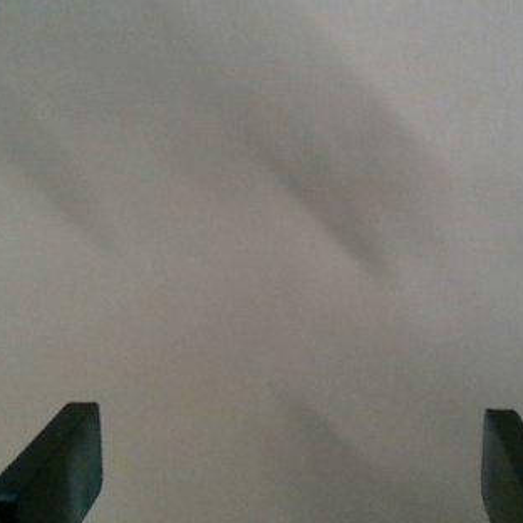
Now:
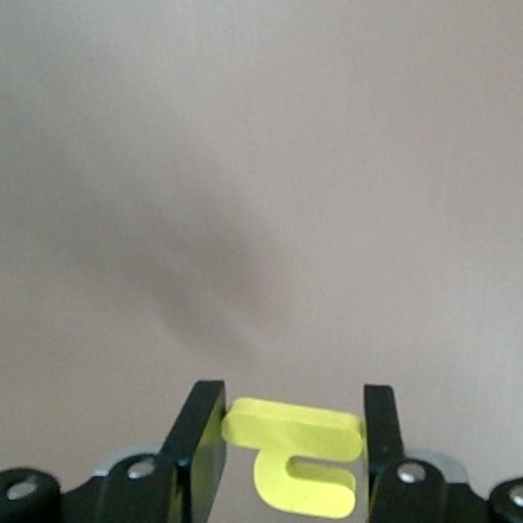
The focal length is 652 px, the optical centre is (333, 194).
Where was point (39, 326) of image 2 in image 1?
[278, 149]
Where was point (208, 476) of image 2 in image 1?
on the gripper
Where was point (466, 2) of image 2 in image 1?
out of view
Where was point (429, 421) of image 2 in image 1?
out of view
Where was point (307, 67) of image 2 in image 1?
out of view
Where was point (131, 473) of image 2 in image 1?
on the gripper
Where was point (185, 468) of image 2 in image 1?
on the gripper
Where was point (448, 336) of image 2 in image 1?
out of view
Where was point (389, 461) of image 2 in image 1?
on the gripper
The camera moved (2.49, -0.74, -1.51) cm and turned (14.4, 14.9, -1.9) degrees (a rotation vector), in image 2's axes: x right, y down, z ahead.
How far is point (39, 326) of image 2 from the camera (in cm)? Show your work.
Same point in image 1: (278, 149)
Lens distortion: small
Without the rotation = (278, 149) rotated by (-14.4, -14.9, 1.9) degrees = (95, 312)
Parallax in x = 95 - 39 = 56 px
Pixels from centre = 95 - 333 = -238 px
Depth = (focal length · move right - pixels from centre · move ahead) / parallax = (652 · 2.49 - (-238) · (-1.51)) / 56 = (1623.48 - 359.38) / 56 = 1264.1 / 56 = 22.6 cm
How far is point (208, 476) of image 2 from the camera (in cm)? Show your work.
Same point in image 1: it moves with the camera, so can't triangulate
Depth by eye ≈ 14.0 cm
